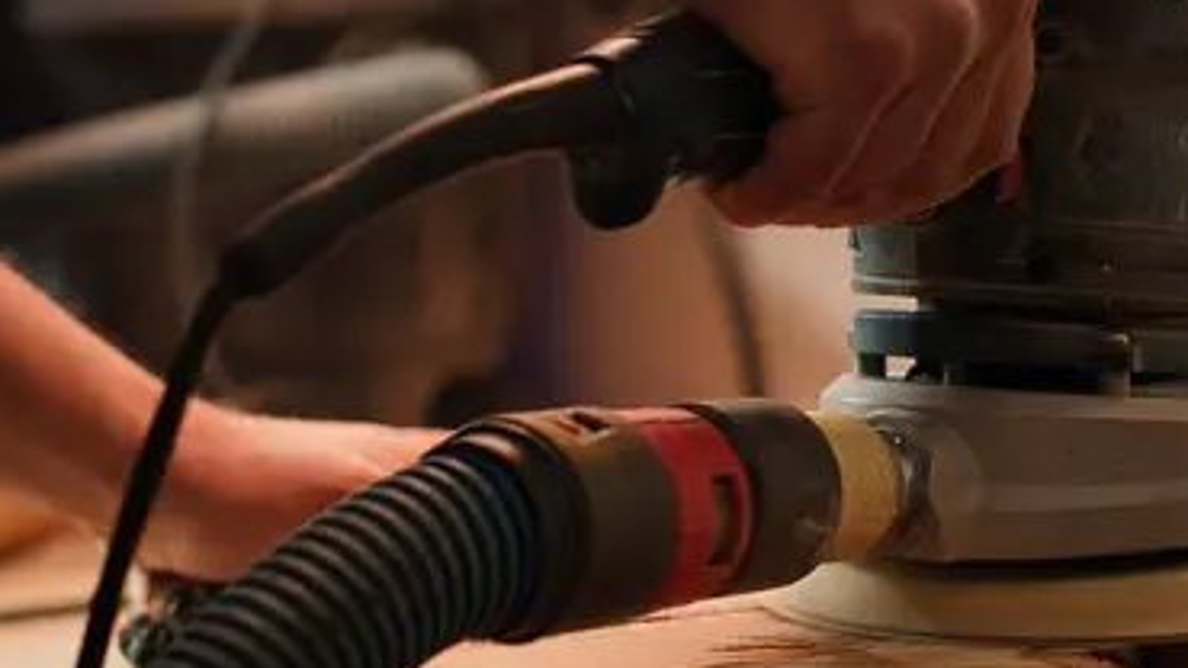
How long is the red hose fitting located at (698, 502) in reality? I need it in centimeters.
4.7
Before I do anything, I need to know how wide the hose connector located at (685, 502) is. I need it in centimeters.
4.8
What is the maximum extent of the hose connector located at (685, 502)? I need it in centimeters.
11.4
What's the camera depth reading for the round sanding disc located at (1067, 598)? I need it in centimeters.
97.5
